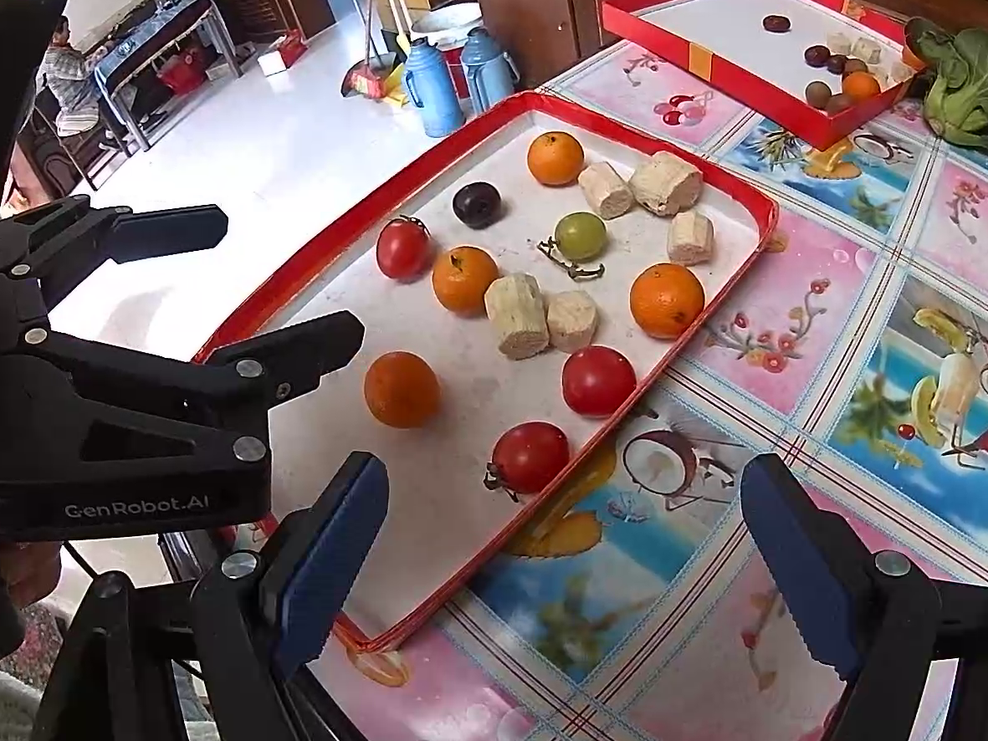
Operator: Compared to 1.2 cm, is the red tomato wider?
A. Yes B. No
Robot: A
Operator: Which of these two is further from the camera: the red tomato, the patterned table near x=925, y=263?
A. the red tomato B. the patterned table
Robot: B
